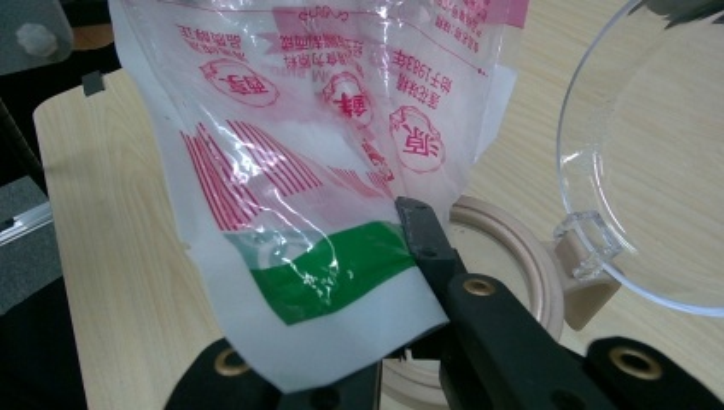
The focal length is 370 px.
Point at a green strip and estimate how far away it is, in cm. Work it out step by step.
Location: (309, 286)
Edge pixels: (322, 241), (349, 303)
Span in pixels = sqrt((349 - 322)**2 + (303 - 241)**2) = 68 px
True span ~ 1.3 cm
Distance from the camera = focal length * true span / span in pixels = 370 * 1.3 / 68 = 7.1 cm
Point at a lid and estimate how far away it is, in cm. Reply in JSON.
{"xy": [642, 115], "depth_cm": 29.5}
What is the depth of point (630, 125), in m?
0.289
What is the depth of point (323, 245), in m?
0.073
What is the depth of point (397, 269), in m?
0.076
